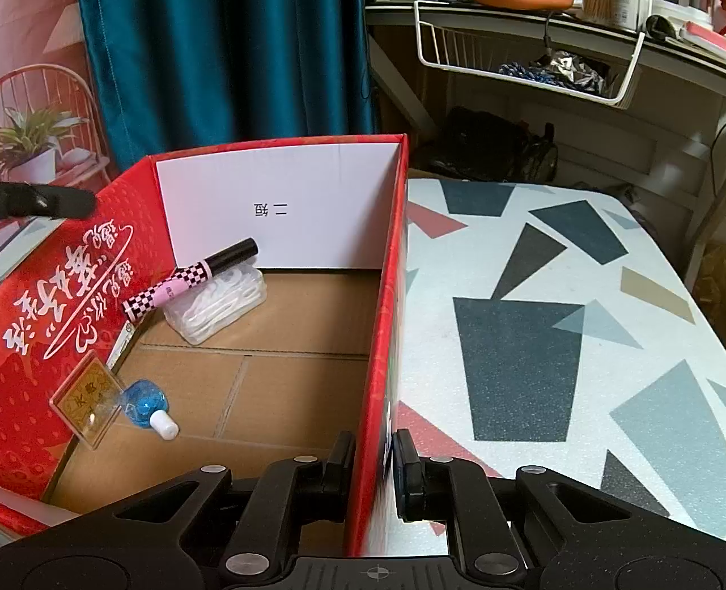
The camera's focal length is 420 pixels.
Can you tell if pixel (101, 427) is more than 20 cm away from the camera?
yes
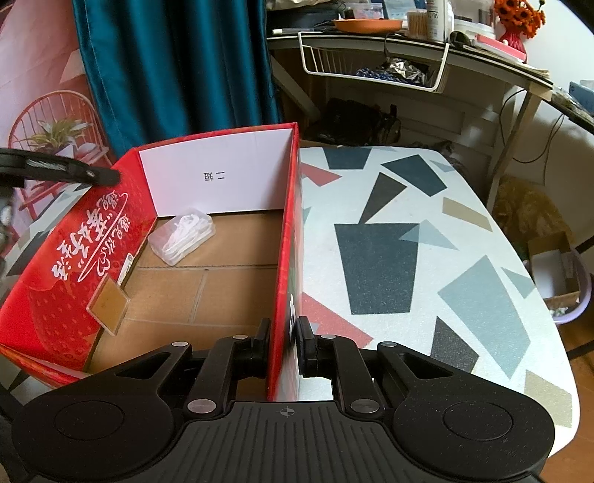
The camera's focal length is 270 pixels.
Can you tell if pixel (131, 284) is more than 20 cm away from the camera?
yes
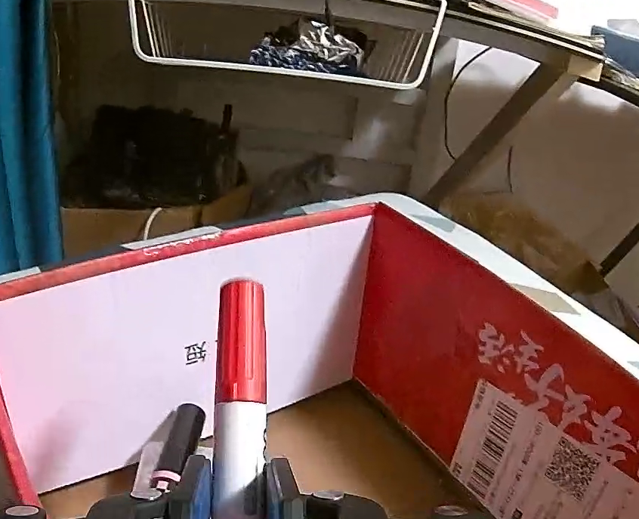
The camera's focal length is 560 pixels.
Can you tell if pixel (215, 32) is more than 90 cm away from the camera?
no
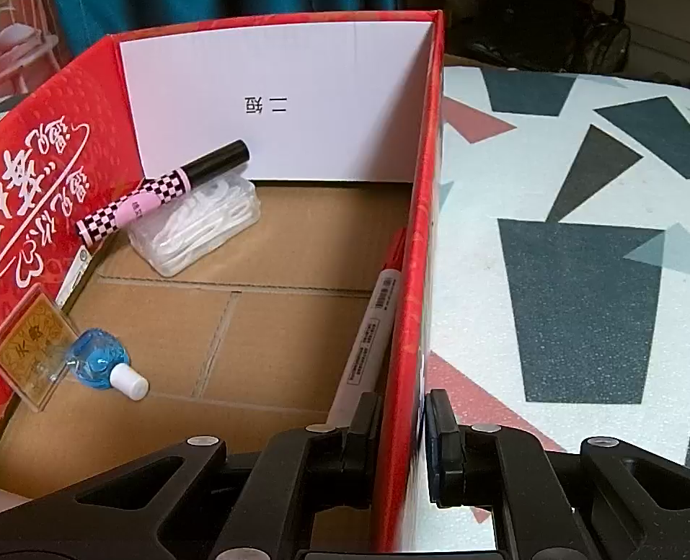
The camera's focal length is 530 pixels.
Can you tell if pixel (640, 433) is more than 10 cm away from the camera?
yes
